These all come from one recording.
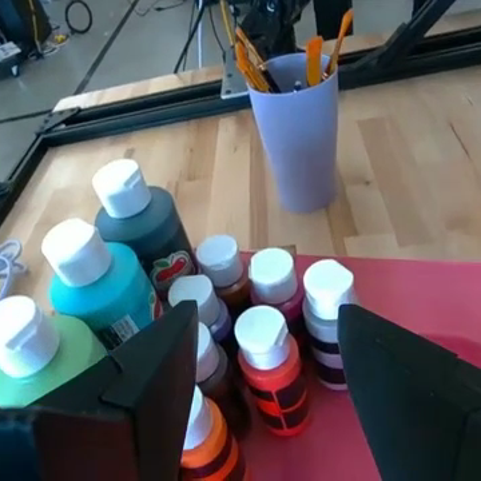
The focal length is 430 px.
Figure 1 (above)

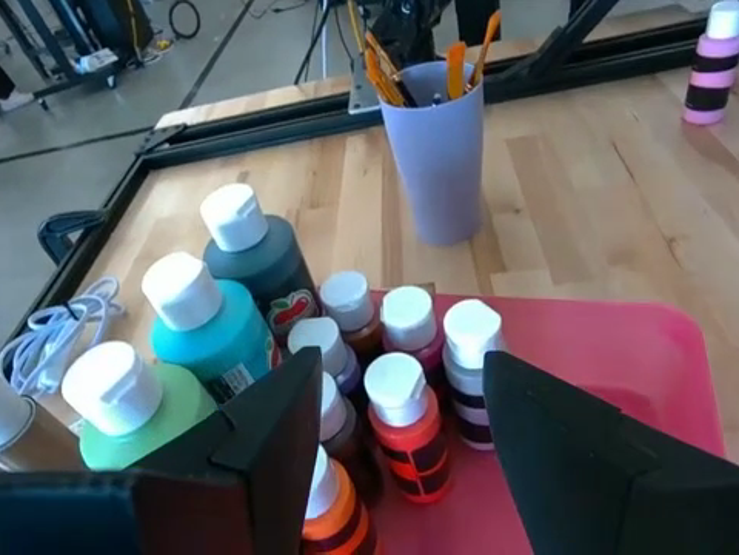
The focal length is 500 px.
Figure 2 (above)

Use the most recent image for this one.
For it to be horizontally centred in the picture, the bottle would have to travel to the right.
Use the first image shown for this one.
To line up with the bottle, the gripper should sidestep left.
